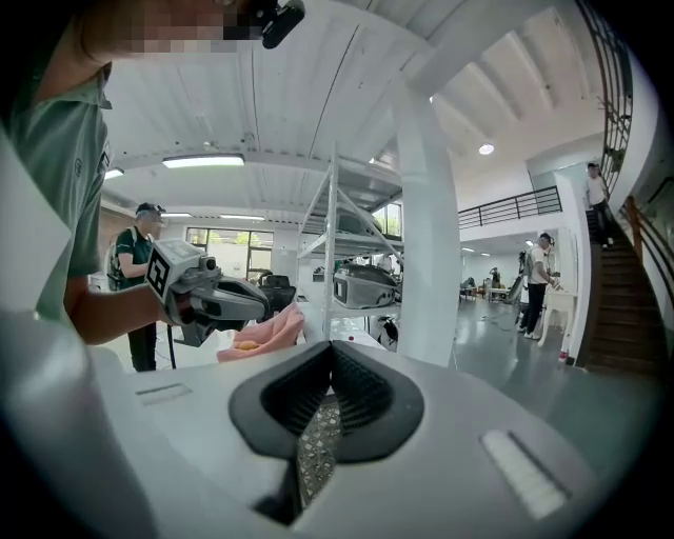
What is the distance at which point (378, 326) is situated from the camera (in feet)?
5.330

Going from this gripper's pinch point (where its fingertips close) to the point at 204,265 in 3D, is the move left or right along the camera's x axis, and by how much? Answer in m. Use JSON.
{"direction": "left", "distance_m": 0.189}

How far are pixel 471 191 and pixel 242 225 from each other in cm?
861.1

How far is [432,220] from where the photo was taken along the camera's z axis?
2.317 feet

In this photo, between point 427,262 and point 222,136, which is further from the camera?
point 222,136

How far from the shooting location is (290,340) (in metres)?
1.179

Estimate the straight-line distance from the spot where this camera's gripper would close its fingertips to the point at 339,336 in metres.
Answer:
1.496

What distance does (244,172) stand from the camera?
244.9 centimetres

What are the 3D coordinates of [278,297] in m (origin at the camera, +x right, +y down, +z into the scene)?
(-0.834, 0.460, 2.245)

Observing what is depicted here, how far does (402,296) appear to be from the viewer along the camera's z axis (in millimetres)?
885

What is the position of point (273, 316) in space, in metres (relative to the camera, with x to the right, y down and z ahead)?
(-0.902, 0.731, 2.176)

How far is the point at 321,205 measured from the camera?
4.746 feet

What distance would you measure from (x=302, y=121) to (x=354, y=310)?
2060mm

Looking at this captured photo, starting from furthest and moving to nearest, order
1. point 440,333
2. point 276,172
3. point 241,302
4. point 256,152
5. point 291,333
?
point 276,172 → point 256,152 → point 291,333 → point 440,333 → point 241,302

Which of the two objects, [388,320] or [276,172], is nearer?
[388,320]

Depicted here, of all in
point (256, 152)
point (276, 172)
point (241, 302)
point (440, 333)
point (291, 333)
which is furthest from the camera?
point (276, 172)

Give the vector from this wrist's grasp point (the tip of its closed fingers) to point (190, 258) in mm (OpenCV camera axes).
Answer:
(-199, -64, 74)

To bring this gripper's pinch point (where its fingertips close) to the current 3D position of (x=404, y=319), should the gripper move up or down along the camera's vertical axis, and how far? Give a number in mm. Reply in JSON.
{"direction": "down", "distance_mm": 256}

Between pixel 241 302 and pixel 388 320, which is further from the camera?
pixel 388 320

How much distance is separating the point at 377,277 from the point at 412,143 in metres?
0.874

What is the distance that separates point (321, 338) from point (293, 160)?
2.406 m

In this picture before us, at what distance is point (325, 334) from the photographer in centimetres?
79.8

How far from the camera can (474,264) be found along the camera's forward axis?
5.631 metres

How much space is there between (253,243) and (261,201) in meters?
2.249

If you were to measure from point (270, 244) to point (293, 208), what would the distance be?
2.218 metres

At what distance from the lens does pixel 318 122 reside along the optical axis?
4.825 ft

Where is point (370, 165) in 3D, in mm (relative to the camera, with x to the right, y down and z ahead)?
(222, -642, 909)
